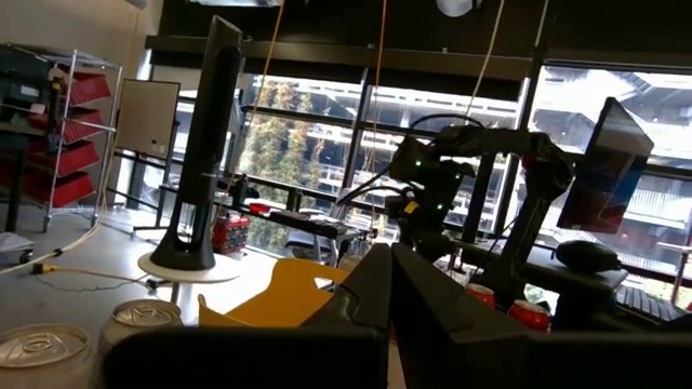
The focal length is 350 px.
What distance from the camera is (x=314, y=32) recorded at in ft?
11.822

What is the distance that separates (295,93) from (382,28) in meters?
1.121

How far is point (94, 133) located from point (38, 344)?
13.680 ft

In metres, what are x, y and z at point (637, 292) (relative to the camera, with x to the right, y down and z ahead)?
(0.961, 0.315, 1.153)

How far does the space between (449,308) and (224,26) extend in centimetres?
152.3

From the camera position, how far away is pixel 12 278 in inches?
91.21

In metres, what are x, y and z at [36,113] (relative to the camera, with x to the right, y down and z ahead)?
(-2.499, -0.671, 2.763)

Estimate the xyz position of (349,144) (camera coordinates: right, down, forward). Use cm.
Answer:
(0.6, -55.3, 360.6)

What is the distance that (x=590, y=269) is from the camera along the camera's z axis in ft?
3.508

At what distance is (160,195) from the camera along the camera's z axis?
12.909 feet

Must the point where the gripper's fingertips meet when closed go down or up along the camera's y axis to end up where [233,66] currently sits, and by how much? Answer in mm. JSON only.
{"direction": "up", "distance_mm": 544}

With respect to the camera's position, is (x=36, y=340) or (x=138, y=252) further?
(x=138, y=252)

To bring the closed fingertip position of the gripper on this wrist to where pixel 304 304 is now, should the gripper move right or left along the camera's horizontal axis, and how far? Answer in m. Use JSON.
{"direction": "left", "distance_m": 0.081}

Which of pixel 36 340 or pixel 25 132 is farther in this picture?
pixel 25 132

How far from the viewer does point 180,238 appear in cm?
142.8

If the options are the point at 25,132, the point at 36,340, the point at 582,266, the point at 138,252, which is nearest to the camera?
the point at 36,340

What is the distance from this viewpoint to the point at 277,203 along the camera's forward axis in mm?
2792

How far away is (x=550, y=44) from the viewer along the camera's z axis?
287.0 centimetres

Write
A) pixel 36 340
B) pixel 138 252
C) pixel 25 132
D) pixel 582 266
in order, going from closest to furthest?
pixel 36 340 → pixel 582 266 → pixel 25 132 → pixel 138 252

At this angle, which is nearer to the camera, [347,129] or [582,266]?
[582,266]

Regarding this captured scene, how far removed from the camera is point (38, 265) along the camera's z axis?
2555mm

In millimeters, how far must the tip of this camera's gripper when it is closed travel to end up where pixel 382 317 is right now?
48

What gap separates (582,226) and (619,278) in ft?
0.652

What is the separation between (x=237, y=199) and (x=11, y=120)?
1806 millimetres

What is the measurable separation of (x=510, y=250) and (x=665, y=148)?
3.015 m

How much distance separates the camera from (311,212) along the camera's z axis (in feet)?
8.996

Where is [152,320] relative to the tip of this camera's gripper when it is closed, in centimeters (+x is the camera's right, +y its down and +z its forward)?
(-17.8, 8.6, 18.8)
